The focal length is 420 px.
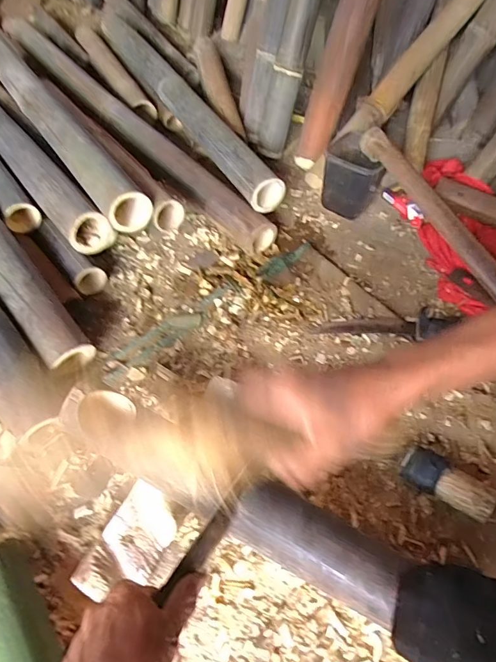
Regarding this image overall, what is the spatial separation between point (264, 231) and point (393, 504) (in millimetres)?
513

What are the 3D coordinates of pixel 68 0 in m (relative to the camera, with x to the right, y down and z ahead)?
(-0.656, -1.206, 1.563)

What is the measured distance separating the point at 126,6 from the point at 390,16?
88.9 centimetres

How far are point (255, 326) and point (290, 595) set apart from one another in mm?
389

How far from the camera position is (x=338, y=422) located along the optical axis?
0.348 m

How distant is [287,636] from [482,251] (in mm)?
607

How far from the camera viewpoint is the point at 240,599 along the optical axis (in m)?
0.485

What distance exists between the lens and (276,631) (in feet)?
1.531

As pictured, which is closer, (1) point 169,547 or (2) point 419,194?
(1) point 169,547

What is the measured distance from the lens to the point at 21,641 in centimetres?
41.7

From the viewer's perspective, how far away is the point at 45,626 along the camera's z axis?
1.482ft

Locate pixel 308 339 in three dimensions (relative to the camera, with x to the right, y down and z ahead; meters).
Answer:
(0.100, 0.014, 0.699)

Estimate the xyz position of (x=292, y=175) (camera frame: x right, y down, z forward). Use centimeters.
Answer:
(10.0, -34.7, 95.3)

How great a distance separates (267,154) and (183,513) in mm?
794

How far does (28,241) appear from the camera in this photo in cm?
78.2

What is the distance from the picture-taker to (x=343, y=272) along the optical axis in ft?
2.586

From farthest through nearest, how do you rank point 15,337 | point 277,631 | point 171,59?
point 171,59, point 15,337, point 277,631

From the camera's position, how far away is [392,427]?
1.299 feet

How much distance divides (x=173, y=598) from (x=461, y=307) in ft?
2.060

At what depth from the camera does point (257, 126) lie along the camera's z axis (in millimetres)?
982

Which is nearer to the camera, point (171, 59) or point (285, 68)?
point (285, 68)

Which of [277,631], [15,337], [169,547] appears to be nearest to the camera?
[277,631]

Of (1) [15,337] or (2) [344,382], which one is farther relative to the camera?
(1) [15,337]
